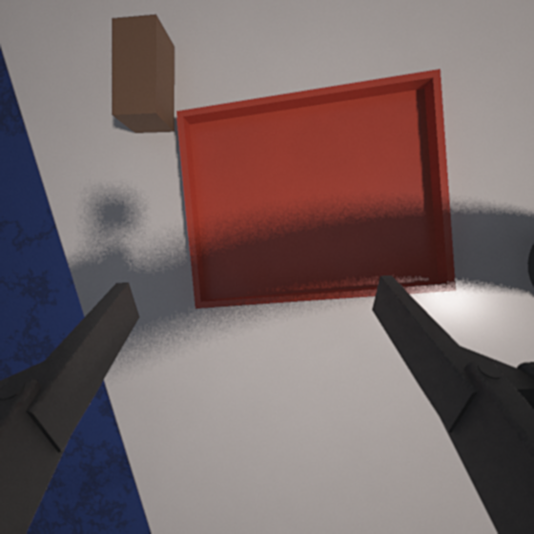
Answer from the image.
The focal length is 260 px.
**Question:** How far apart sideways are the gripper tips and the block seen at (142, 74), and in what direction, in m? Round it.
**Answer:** Left by 0.10 metres

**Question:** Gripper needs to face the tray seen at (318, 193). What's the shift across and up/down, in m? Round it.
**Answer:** Right by 0.06 metres, then up by 0.00 metres

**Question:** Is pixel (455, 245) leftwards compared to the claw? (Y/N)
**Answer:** N

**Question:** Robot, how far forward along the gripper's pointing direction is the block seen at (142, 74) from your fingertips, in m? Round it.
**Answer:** 0.21 metres

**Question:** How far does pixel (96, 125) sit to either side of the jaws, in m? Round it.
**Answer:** Left by 0.17 metres

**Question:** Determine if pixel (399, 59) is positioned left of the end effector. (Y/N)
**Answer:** N

